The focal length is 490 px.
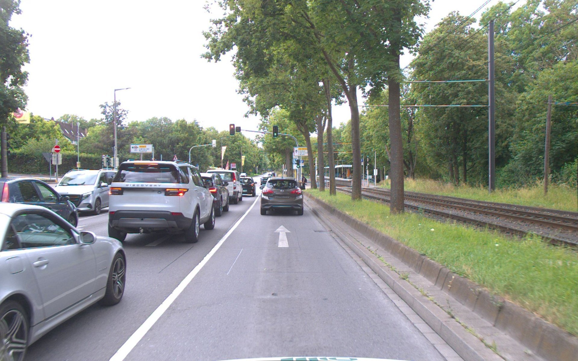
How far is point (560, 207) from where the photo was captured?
2040cm

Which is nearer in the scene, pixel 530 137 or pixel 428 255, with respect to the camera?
pixel 428 255

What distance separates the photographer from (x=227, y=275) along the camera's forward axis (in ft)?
25.1

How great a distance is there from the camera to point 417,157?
61.8m

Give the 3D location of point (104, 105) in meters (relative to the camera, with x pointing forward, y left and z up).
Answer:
(77.33, 30.02, 10.90)

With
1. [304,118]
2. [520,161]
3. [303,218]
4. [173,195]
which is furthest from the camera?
[304,118]

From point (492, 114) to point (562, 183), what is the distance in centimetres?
926

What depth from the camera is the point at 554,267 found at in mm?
4810

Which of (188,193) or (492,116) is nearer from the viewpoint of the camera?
(188,193)

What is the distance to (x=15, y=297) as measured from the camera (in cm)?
358

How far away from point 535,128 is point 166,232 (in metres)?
24.6

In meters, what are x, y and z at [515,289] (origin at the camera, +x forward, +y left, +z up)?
(4.69, -2.14, -1.03)

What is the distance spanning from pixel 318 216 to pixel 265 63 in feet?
20.6

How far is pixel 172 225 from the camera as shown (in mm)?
10470

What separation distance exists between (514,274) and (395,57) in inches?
345

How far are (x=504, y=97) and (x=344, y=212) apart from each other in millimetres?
25795

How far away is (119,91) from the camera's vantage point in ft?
189

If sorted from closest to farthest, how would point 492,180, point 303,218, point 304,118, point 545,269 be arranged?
point 545,269 → point 303,218 → point 492,180 → point 304,118

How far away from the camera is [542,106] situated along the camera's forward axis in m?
29.2

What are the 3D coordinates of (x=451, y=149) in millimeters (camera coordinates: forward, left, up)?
(39950, -12926, 2213)

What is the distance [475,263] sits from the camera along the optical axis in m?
5.76

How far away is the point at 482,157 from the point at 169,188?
32.2 metres
